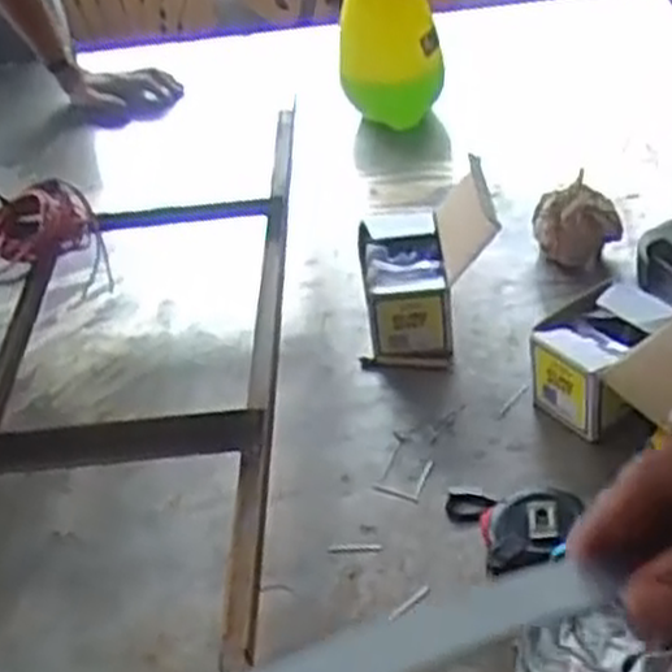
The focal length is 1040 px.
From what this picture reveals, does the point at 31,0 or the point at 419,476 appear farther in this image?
the point at 31,0

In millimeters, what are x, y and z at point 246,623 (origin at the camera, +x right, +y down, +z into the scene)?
(-59, 191, 695)

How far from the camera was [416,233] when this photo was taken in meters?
1.04

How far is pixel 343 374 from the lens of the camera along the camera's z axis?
3.298ft

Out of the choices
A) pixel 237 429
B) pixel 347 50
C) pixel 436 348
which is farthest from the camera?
pixel 347 50

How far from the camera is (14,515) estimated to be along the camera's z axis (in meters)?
0.89

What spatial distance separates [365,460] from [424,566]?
129mm

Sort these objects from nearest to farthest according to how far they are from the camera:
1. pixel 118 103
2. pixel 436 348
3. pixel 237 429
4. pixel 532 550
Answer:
pixel 532 550, pixel 237 429, pixel 436 348, pixel 118 103

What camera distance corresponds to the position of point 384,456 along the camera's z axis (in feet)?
2.98

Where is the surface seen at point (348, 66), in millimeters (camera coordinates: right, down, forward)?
(17, -335, 1304)

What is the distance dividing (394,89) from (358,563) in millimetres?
698

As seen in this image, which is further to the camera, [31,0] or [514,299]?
[31,0]

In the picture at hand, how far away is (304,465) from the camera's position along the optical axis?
91.0 cm

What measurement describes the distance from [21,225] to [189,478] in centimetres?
33.1

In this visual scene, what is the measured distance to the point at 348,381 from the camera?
1.00 m

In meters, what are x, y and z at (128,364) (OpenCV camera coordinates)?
(-0.201, 0.028, 1.031)

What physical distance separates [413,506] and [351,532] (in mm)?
58

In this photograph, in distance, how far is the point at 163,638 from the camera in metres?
0.78

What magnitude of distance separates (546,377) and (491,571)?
0.20 metres

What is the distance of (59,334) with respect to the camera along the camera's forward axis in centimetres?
111.4

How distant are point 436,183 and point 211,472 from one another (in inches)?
19.99

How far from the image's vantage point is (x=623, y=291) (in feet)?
2.94

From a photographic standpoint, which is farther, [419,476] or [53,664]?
[419,476]
